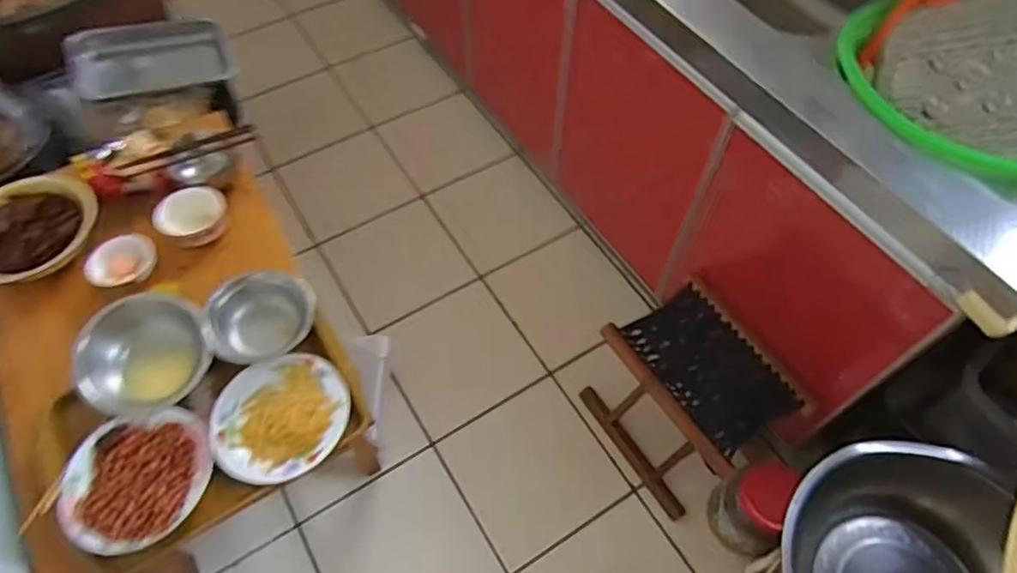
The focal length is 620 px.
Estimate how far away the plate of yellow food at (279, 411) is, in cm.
95.1
